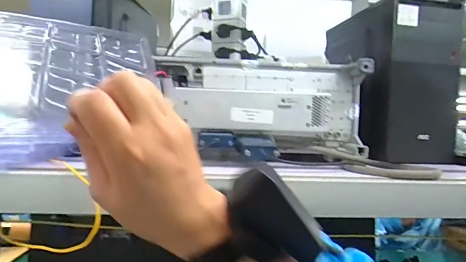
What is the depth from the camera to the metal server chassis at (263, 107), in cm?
62.1
